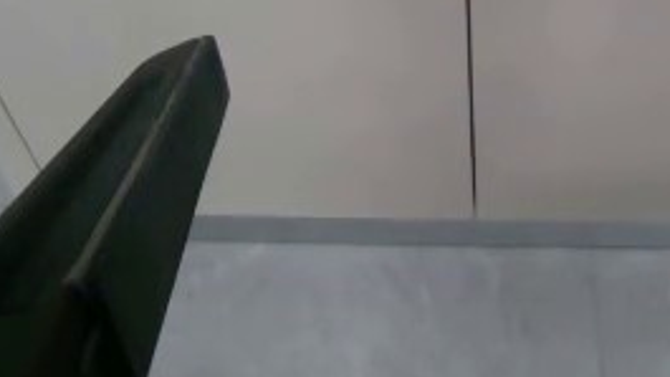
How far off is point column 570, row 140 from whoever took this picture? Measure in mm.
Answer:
Depth: 667 mm.
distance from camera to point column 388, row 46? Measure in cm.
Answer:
It's roughly 61.6 cm from the lens.
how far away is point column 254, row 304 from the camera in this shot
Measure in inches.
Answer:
It's roughly 33.5 in from the lens.
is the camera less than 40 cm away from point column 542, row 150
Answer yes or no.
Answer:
No.
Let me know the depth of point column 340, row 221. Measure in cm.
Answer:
I'd say 86.6 cm.
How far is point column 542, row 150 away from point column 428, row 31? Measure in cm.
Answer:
Roughly 15.5 cm in a straight line.
